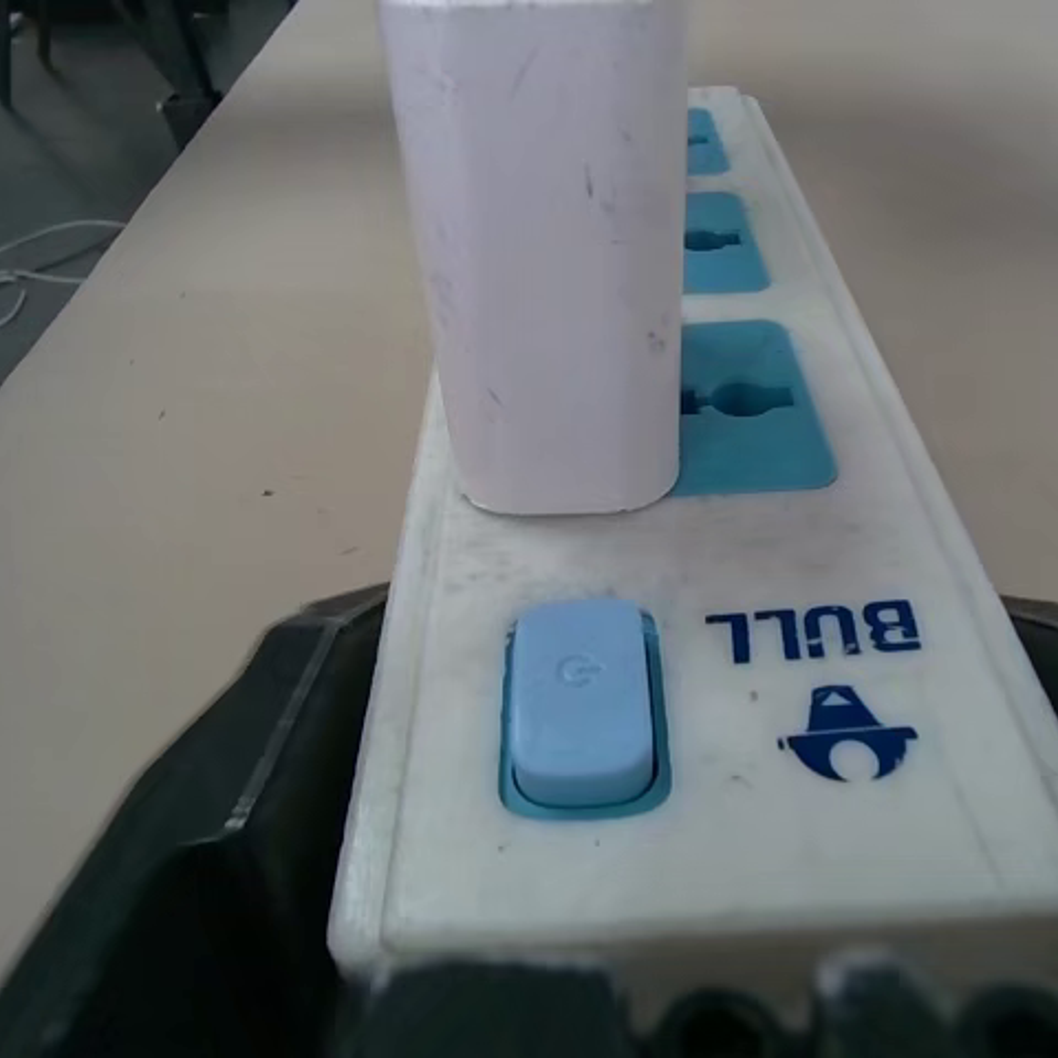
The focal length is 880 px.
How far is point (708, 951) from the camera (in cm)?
5.8
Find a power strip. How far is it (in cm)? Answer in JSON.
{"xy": [878, 792], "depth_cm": 6.4}
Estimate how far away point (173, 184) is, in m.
0.243
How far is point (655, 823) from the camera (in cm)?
6.3
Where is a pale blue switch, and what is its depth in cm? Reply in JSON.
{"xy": [580, 693], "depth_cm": 6.7}
